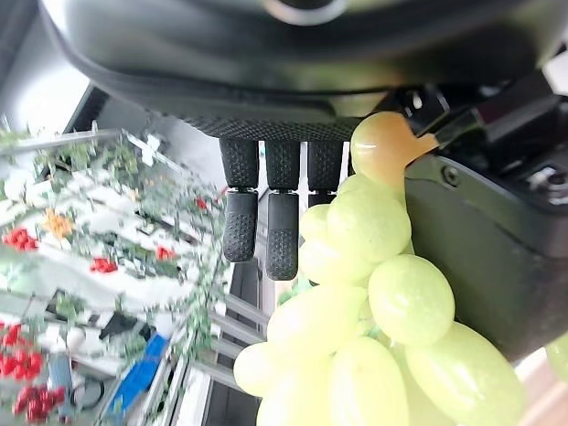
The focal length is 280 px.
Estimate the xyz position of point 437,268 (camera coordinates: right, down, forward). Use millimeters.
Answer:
(42, 15, 74)

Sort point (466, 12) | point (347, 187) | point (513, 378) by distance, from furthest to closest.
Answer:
point (347, 187) > point (513, 378) > point (466, 12)

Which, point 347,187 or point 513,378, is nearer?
point 513,378

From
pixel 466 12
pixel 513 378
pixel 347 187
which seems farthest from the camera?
pixel 347 187

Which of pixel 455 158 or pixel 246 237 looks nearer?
pixel 455 158

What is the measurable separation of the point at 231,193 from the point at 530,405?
0.361m

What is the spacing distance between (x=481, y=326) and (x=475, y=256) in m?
0.021

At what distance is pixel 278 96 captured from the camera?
0.195ft

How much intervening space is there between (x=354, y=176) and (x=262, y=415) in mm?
78

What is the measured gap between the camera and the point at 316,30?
4.7 cm

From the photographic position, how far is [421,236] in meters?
0.076

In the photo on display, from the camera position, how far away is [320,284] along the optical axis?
0.090 m

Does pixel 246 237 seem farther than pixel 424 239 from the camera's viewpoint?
Yes

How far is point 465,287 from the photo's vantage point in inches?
2.69

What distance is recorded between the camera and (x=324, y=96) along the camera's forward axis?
59 millimetres

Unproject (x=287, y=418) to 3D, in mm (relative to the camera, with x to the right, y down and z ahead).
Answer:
(1, 56, 74)

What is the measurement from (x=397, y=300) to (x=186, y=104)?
0.219 ft

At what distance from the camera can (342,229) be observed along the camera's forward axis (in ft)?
0.250

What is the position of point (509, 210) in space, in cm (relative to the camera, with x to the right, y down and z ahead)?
(4.3, 0.0, 5.2)

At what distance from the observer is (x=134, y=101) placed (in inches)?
2.50

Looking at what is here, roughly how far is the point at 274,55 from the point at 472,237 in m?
0.057

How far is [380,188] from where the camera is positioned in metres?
0.082
